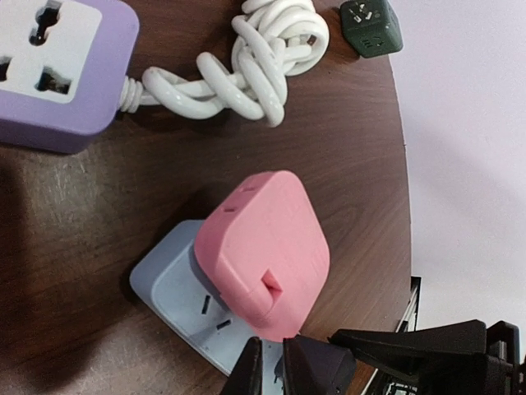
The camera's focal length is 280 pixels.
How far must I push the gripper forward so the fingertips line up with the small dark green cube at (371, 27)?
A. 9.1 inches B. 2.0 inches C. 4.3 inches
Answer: A
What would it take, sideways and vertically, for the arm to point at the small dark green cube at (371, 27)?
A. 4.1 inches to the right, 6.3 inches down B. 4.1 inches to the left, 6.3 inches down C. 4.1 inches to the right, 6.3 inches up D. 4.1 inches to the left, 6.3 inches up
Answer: C
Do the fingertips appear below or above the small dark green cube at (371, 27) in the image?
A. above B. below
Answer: B
